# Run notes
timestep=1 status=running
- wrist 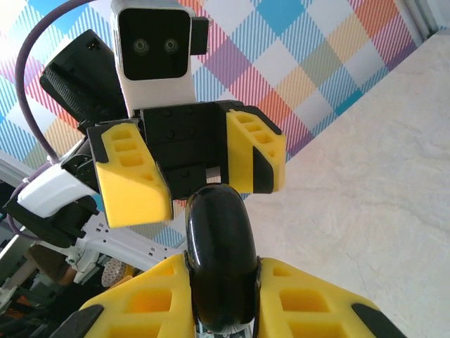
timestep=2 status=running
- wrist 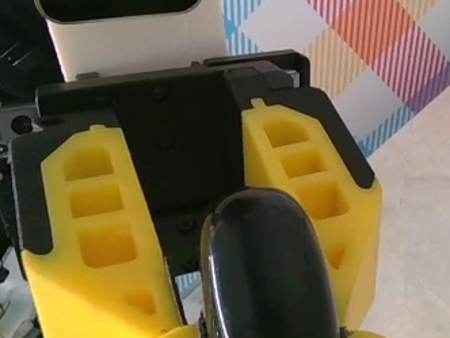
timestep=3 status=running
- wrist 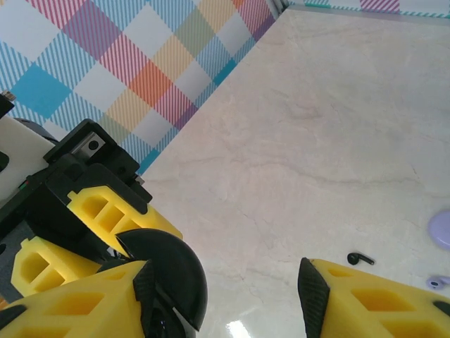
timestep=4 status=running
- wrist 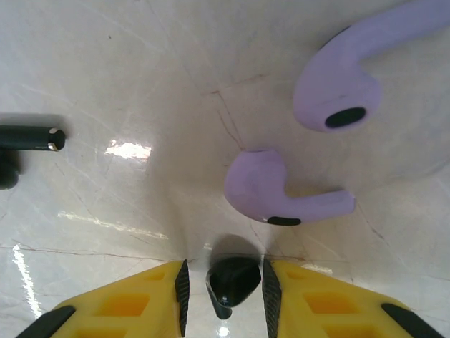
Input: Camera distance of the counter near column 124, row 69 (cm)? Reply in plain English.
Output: The depth is 6.3 centimeters.
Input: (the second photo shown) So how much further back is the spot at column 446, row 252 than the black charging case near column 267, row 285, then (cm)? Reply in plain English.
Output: Looks like 46.5 centimeters.
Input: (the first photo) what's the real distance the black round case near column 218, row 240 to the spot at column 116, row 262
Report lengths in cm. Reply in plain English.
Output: Looks like 105.1 centimeters.
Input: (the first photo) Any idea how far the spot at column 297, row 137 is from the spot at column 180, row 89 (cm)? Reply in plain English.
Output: About 66.8 centimeters, straight-line.
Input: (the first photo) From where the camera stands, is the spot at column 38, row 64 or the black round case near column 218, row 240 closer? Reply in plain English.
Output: The nearer one is the black round case near column 218, row 240.
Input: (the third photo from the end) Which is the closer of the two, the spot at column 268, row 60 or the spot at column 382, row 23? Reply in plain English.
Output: The spot at column 268, row 60, I think.
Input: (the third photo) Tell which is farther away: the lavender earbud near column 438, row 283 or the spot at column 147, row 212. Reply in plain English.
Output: It would be the lavender earbud near column 438, row 283.
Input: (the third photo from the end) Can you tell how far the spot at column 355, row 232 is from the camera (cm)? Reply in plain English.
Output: That's 11.4 centimeters.
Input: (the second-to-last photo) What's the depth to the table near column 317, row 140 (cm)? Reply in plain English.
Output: Somewhere near 50.8 centimeters.
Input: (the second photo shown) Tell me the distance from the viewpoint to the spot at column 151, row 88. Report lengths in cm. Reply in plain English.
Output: 15.2 centimeters.
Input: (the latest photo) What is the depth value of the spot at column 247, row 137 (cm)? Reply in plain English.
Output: Its depth is about 6.8 centimeters.
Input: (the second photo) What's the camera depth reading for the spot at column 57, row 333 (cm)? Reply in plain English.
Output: About 10.7 centimeters from the camera.
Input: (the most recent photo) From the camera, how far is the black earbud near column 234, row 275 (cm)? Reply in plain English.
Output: Maybe 8.8 centimeters.
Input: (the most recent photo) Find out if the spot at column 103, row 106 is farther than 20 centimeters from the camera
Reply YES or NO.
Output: NO
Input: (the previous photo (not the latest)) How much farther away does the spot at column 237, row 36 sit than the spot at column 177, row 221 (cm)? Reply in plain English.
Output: Depth difference is 18.3 centimeters.
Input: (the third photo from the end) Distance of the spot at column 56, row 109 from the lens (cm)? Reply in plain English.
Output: Close to 14.7 centimeters.
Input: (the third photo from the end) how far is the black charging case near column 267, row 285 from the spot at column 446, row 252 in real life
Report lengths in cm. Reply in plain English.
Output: approx 52.2 centimeters
